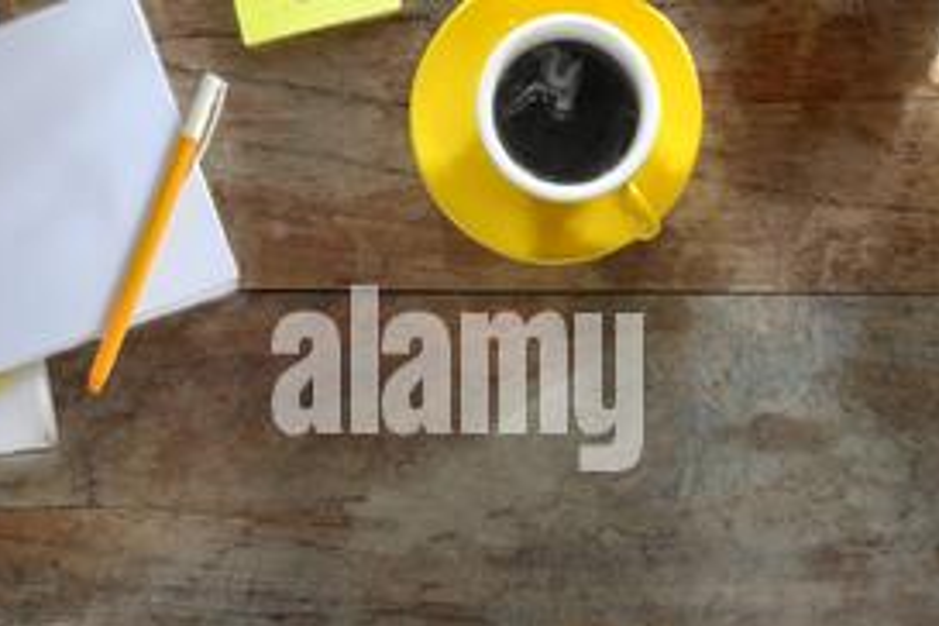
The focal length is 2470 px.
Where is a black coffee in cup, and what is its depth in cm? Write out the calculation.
Pixel: (565, 111)
Edge pixels: (503, 73), (627, 153)
Size in the image = √((627 − 503)² + (153 − 73)²) = 148 px
Real size ≈ 6.5 cm
Distance = focal length × real size / size in the image = 2470 × 6.5 / 148 = 108.5 cm
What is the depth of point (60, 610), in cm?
116.0
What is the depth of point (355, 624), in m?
1.157
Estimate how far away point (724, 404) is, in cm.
115.0
